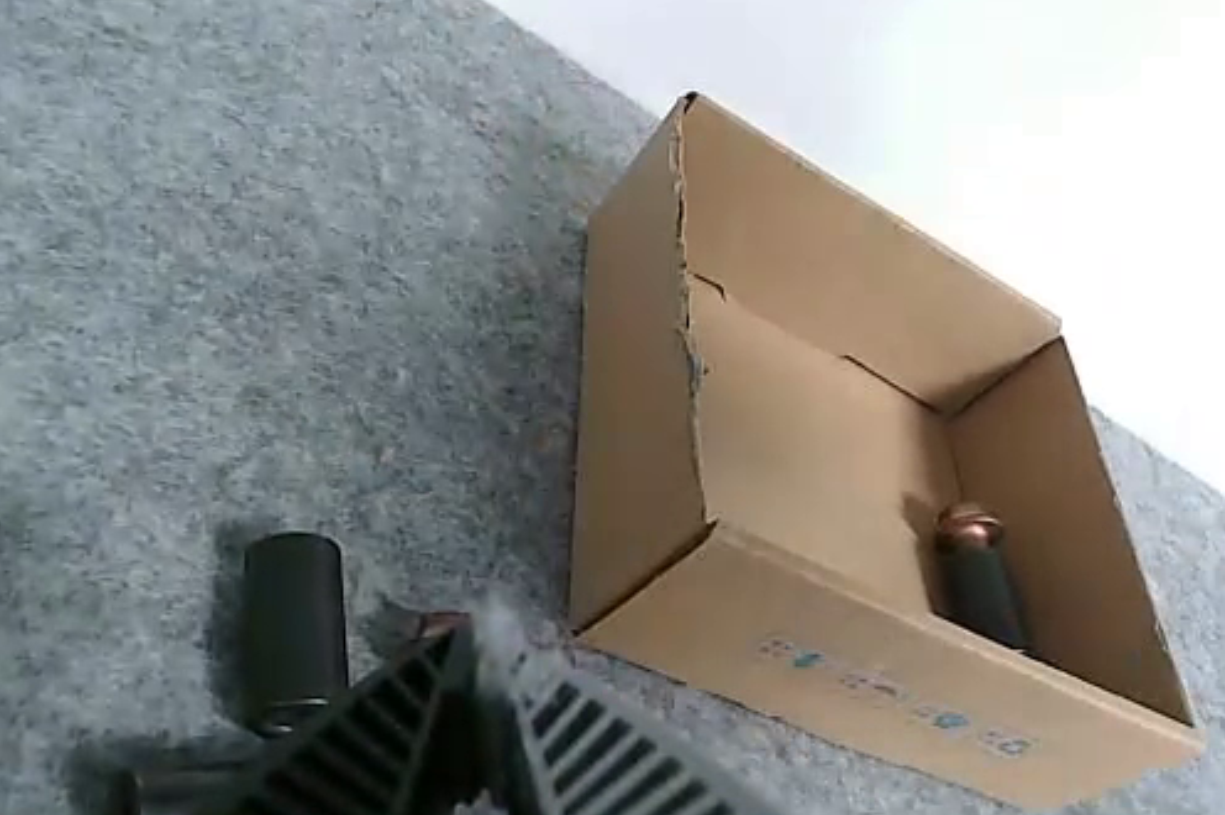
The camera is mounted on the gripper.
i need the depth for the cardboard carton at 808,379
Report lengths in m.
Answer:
~0.359 m
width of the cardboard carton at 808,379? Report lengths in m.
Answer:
~0.179 m
